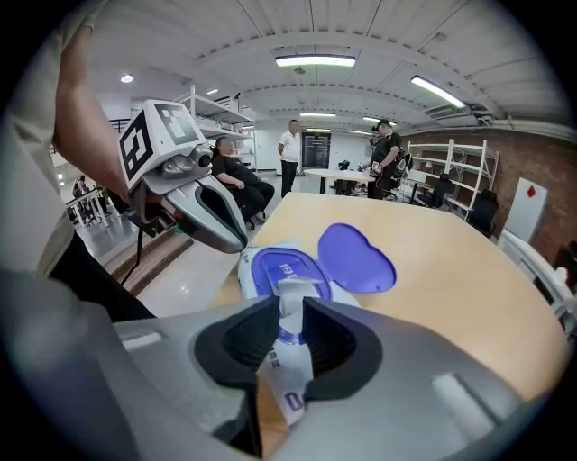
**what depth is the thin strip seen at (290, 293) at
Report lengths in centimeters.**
12.7

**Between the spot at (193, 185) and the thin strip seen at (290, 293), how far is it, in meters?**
0.166

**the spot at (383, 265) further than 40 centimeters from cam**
no

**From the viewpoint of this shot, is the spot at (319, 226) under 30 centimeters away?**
no

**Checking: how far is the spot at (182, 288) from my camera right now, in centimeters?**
100.0

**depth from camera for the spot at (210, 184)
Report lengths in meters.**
0.165

